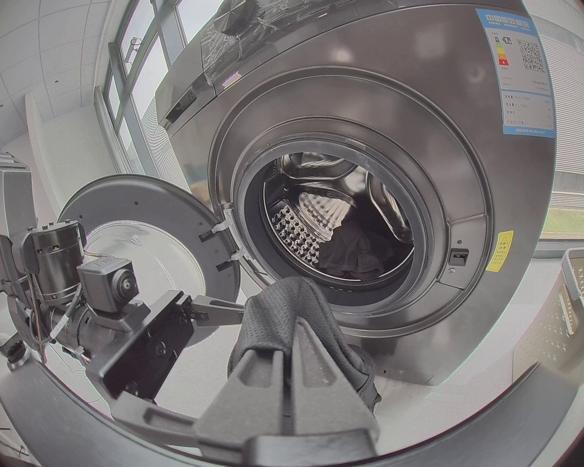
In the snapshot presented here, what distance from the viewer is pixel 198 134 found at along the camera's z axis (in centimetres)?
27.0

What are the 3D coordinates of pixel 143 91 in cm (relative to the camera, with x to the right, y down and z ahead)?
(-162.0, -153.3, 126.4)

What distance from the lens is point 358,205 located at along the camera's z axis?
50.3 cm

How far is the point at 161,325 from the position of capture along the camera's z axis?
0.367ft

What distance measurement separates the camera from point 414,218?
7.09 inches

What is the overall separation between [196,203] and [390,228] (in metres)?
0.488

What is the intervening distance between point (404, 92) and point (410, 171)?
0.248 ft

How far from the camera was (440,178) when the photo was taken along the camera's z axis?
0.478ft

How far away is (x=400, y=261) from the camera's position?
1.072 ft

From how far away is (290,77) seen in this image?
15.4 cm

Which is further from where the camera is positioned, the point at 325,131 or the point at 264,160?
the point at 264,160

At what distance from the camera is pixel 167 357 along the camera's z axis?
0.351 feet

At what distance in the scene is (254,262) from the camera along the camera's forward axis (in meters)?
0.420

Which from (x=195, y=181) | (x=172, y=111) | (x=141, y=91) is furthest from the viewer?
(x=141, y=91)

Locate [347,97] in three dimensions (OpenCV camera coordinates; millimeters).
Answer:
(55, -131, 145)

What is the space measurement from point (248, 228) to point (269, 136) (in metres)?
0.188

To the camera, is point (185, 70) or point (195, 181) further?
point (195, 181)

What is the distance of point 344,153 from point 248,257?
320 mm

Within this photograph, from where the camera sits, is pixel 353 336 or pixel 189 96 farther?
pixel 353 336

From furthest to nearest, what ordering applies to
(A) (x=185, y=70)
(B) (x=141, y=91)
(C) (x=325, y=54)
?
(B) (x=141, y=91) > (A) (x=185, y=70) > (C) (x=325, y=54)

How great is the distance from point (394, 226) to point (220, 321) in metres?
0.488

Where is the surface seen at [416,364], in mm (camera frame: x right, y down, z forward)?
(279, 297, 313)

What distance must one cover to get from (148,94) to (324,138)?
2300 mm
